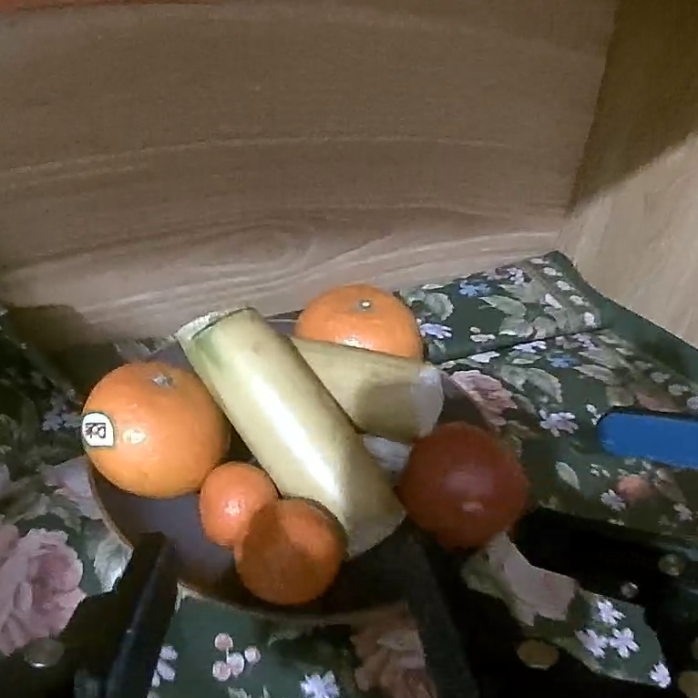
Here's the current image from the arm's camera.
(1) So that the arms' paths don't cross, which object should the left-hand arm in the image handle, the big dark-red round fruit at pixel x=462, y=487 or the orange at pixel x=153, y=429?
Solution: the orange
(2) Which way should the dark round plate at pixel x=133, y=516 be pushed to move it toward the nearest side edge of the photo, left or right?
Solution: left
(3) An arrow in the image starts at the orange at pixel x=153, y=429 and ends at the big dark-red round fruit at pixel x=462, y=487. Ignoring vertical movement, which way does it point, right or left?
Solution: right
